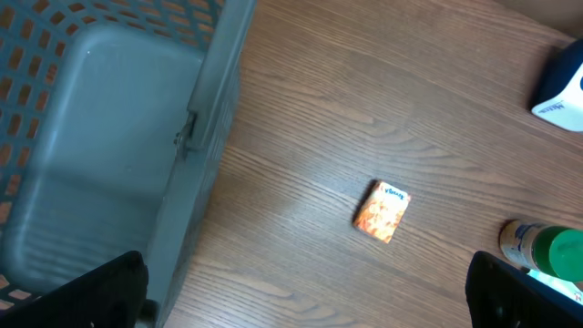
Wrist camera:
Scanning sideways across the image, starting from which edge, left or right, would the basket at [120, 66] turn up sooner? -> Left.
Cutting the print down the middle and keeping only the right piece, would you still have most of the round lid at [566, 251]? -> Yes.
